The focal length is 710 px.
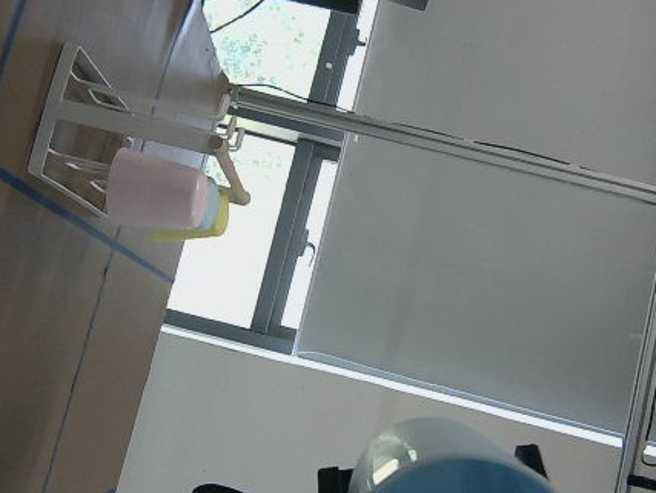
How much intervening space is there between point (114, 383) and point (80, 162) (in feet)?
1.670

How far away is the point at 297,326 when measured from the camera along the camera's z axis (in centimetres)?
270.7

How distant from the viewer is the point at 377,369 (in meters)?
2.516

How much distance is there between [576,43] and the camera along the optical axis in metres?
2.647

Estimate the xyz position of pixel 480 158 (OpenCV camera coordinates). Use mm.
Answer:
(291, -167, 1385)

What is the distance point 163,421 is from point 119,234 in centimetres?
157.7

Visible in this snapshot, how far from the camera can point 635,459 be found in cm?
128.2

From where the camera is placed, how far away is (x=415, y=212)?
256.1 centimetres

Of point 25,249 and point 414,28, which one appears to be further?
point 414,28

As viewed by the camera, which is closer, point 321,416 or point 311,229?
point 321,416

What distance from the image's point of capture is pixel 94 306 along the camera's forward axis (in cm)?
94.9

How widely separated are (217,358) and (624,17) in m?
1.905

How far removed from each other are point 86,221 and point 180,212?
0.235 m

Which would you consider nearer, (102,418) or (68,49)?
(68,49)

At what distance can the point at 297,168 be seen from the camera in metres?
2.802

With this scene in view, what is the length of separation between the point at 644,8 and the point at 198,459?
2259mm

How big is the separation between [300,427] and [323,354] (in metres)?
0.274

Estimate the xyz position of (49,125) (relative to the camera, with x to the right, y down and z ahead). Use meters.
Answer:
(-0.263, -0.115, 0.680)

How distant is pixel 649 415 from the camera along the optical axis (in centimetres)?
129.6

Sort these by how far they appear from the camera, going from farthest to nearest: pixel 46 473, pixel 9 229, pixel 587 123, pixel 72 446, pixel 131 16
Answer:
pixel 587 123
pixel 72 446
pixel 46 473
pixel 131 16
pixel 9 229

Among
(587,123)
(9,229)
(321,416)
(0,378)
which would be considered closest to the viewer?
(9,229)

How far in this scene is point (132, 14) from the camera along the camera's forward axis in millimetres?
852

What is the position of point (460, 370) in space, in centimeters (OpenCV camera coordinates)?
(46.7, 44.1, 251.3)
